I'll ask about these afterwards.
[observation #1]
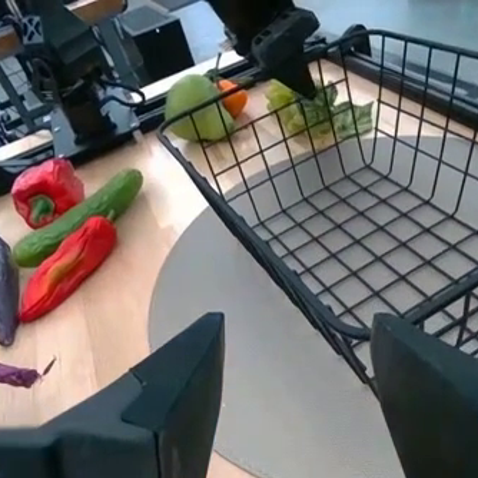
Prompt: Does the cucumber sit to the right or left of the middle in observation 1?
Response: left

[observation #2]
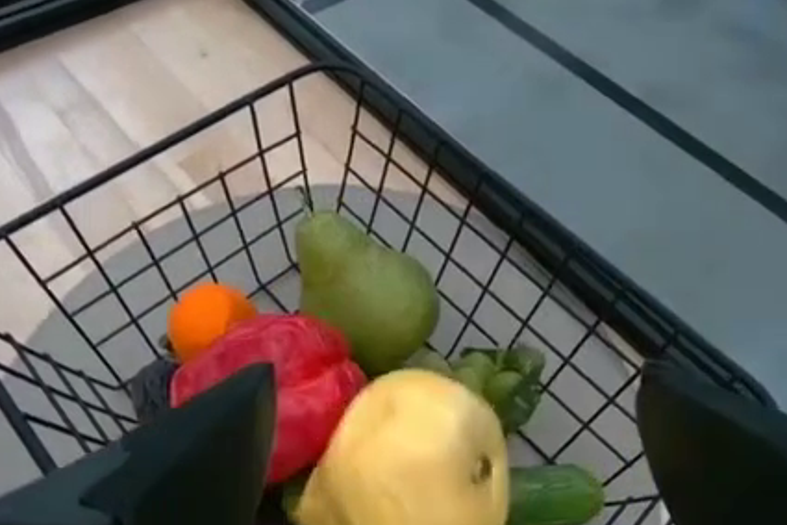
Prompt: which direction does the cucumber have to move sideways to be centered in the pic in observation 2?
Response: left

